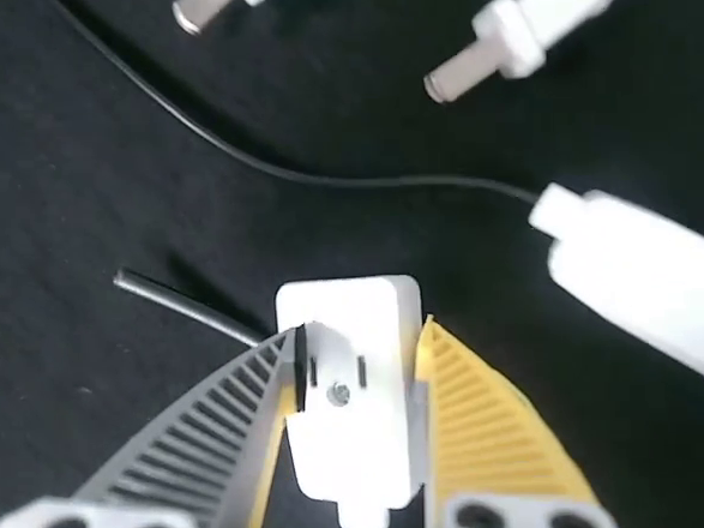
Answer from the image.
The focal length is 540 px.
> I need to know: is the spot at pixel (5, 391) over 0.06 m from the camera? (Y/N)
Y
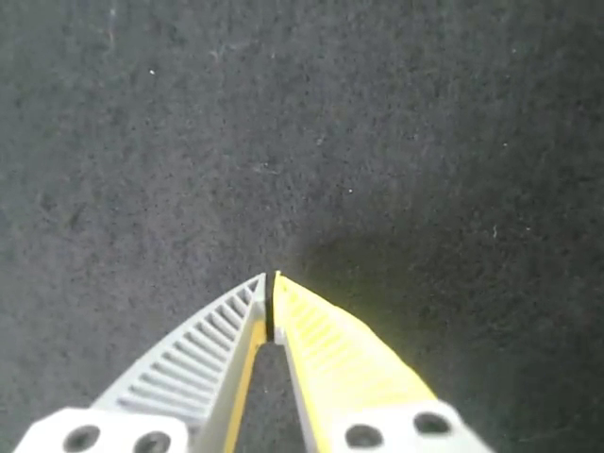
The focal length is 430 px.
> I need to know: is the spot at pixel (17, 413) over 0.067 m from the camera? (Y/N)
Y
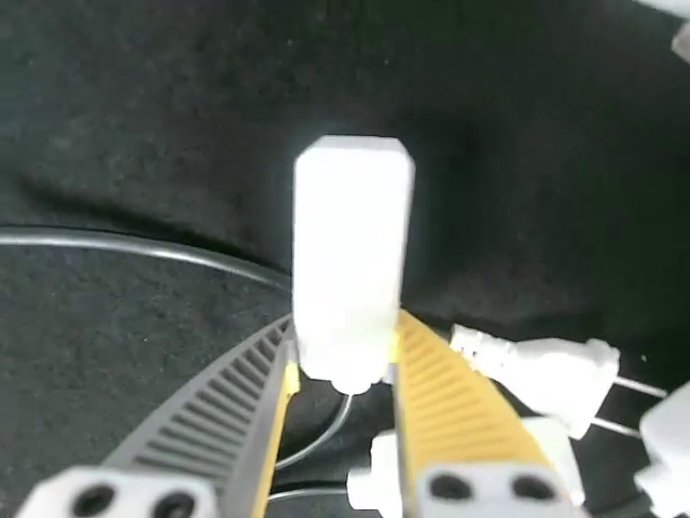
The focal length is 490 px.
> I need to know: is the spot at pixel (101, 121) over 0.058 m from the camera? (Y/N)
Y
